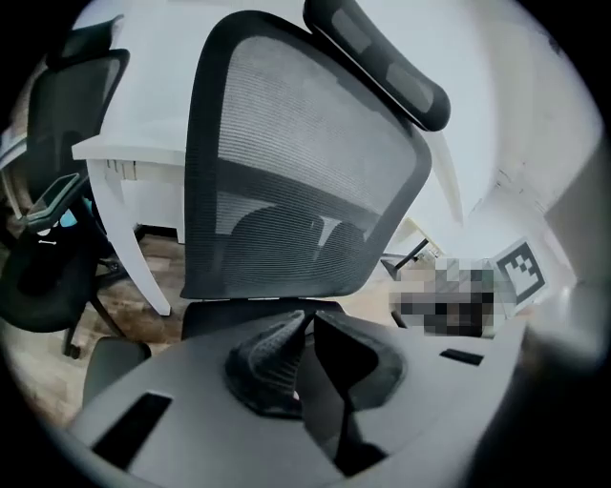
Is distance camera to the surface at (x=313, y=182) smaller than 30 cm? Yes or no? Yes
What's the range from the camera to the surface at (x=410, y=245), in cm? 226.8 cm
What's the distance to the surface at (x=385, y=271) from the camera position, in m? 1.858 m
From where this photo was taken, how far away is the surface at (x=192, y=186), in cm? 16.3 cm
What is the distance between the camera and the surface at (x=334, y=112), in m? 0.185 m
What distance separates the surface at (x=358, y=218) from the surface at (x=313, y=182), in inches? 5.2 in
